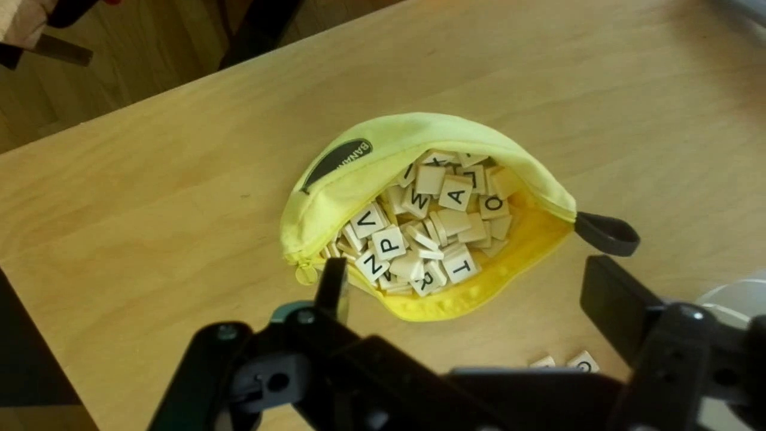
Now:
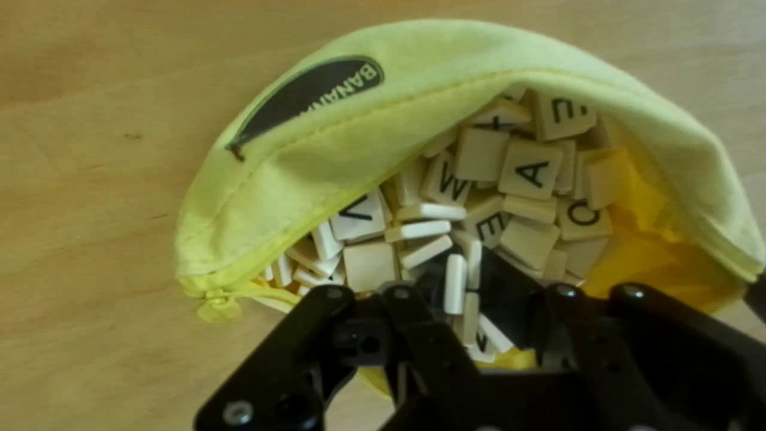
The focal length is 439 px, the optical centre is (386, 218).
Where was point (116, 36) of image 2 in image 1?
[234, 146]
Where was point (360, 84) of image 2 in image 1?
[361, 152]
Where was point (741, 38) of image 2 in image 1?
[569, 95]
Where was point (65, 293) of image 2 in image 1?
[212, 288]
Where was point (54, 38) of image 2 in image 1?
[204, 151]
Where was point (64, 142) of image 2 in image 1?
[210, 203]
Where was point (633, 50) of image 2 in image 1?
[508, 111]
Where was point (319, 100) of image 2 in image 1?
[341, 163]
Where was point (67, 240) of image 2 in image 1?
[213, 258]
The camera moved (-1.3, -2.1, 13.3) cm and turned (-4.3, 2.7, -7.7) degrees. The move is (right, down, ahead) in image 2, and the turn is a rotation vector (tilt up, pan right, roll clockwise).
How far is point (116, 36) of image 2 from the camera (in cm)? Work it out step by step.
Match in image 1: (234, 146)
Lens distortion: small
With the camera's turn undone = (234, 146) rotated by (4.3, -2.7, 7.7) degrees = (221, 88)
Shift in x = 221 − 116 = 105 px
Pixels from centre = 221 − 386 = -165 px
Depth = (focal length × move right − pixels from centre × move ahead) ÷ shift = (439 × (-1.3) − (-165) × 13.3) ÷ 105 = (-570.7 − (-2194.5)) ÷ 105 = 1623.8 ÷ 105 = 15.5 cm
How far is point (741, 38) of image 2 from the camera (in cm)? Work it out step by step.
Match in image 1: (569, 95)
Lens distortion: small
With the camera's turn undone = (569, 95) rotated by (4.3, -2.7, 7.7) degrees = (566, 86)
Shift in x = 566 − 741 = -175 px
Pixels from centre = 566 − 386 = 180 px
Depth = (focal length × move right − pixels from centre × move ahead) ÷ shift = (439 × (-1.3) − 180 × 13.3) ÷ (-175) = (-570.7 − 2394) ÷ (-175) = -2964.7 ÷ (-175) = 16.9 cm
